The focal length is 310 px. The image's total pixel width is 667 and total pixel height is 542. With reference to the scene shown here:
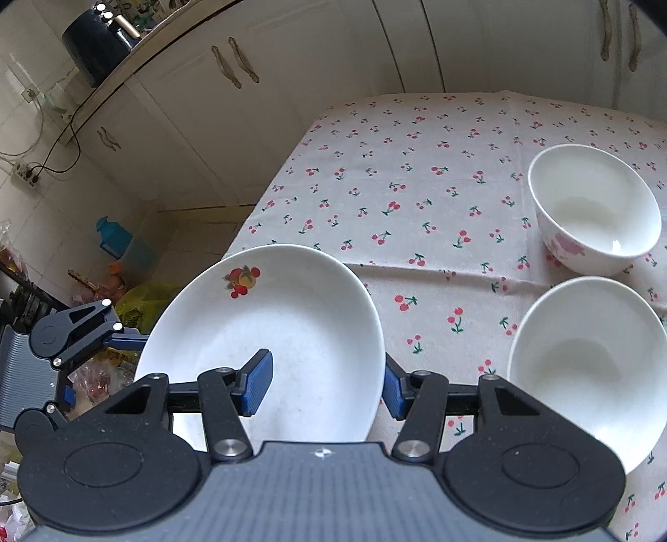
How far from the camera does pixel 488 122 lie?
285 mm

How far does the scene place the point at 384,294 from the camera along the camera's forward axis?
0.235m

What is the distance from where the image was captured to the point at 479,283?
8.03 inches

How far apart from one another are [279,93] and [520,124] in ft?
1.926

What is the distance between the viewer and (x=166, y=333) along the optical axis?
184 mm

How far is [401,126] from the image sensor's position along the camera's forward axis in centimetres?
33.6

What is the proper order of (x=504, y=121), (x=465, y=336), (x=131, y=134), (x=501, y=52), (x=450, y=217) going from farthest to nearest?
(x=131, y=134)
(x=501, y=52)
(x=504, y=121)
(x=450, y=217)
(x=465, y=336)

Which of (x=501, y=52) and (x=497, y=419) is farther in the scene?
(x=501, y=52)

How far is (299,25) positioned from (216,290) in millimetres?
596

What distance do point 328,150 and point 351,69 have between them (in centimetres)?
33.9

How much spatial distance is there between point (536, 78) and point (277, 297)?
0.613 metres

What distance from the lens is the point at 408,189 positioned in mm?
280

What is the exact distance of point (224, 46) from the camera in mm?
543

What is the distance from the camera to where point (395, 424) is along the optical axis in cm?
18.0

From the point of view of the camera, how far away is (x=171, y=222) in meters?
1.505

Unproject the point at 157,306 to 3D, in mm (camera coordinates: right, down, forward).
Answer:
(-602, 74, 1016)

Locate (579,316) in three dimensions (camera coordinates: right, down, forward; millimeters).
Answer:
(148, 17, 134)

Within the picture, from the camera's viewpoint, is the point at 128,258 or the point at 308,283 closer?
the point at 308,283

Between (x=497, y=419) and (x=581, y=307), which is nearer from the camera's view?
(x=497, y=419)

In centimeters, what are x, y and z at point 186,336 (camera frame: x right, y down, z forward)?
(-9.0, 3.3, 18.9)

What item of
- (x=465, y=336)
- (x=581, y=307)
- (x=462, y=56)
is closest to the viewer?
(x=581, y=307)

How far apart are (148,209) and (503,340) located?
1701 millimetres

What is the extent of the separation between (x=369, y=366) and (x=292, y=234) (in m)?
0.209
